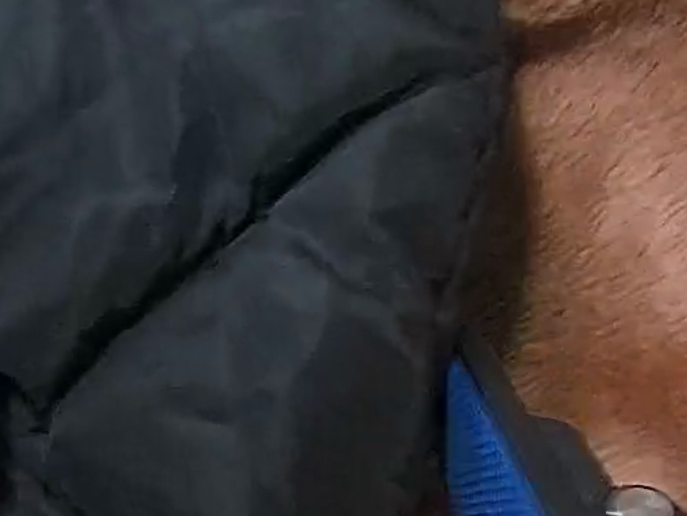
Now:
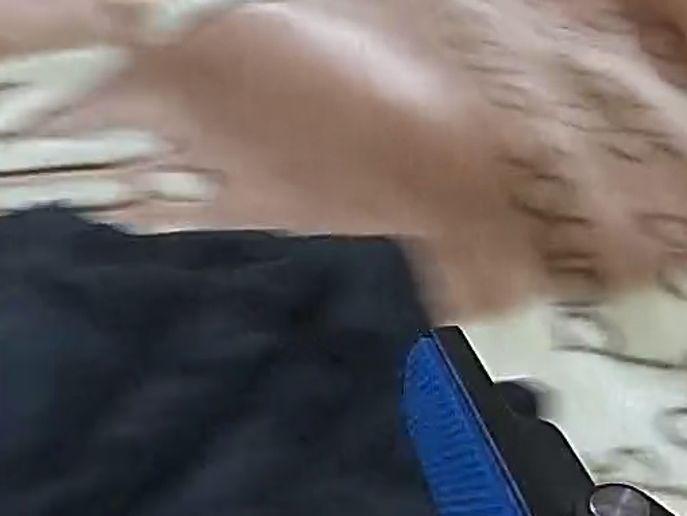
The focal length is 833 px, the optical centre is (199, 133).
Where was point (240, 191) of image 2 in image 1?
out of view
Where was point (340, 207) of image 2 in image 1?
out of view
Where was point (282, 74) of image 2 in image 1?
out of view
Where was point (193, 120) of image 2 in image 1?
out of view
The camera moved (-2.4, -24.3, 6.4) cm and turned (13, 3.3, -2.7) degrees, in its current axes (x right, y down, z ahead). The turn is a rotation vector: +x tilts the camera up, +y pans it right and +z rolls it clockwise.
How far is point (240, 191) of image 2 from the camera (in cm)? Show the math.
In image 1: out of view, so can't triangulate
Depth by eye ≈ 38.4 cm
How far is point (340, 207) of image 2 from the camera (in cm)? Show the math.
In image 1: out of view, so can't triangulate
Depth by eye ≈ 36.6 cm
